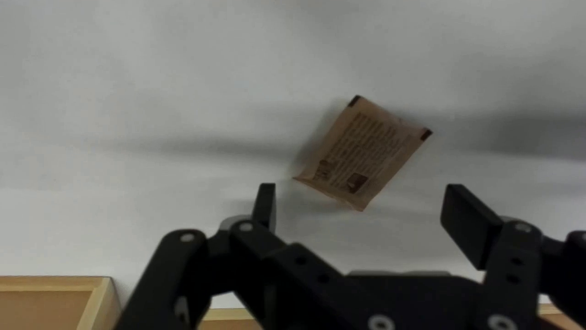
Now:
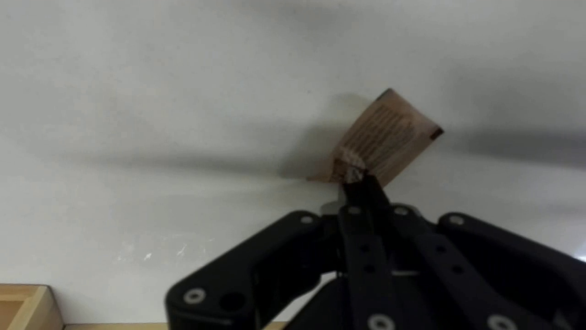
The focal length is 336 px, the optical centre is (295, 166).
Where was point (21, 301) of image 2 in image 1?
[90, 291]
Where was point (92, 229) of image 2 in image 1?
[150, 228]
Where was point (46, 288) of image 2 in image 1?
[109, 279]
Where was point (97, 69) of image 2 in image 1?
[163, 90]
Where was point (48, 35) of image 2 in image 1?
[123, 63]
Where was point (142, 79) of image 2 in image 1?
[201, 97]
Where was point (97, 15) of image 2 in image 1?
[165, 44]
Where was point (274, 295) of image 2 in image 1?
on the gripper
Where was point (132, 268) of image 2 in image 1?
hidden
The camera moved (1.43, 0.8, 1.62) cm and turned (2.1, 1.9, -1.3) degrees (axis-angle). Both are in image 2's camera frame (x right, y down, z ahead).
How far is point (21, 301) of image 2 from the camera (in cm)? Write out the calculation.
Same point in image 1: (90, 291)
Lens distortion: small
With the camera's turn undone = (90, 291) rotated by (-2.1, -1.9, 1.3) degrees = (68, 303)
Disparity in x = 68 - 21 = 47 px
Pixels from centre = 68 - 295 = -227 px
Depth = (focal length · move right - pixels from centre · move ahead) / disparity = (336 · 1.43 - (-227) · 1.62) / 47 = (480.48 - (-367.74)) / 47 = 848.22 / 47 = 18.0 cm
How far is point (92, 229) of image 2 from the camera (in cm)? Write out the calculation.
Same point in image 1: (150, 228)
Lens distortion: small
With the camera's turn undone = (150, 228) rotated by (-2.1, -1.9, 1.3) degrees = (134, 238)
Disparity in x = 134 - 92 = 42 px
Pixels from centre = 134 - 295 = -161 px
Depth = (focal length · move right - pixels from centre · move ahead) / disparity = (336 · 1.43 - (-161) · 1.62) / 42 = (480.48 - (-260.82)) / 42 = 741.3 / 42 = 17.6 cm
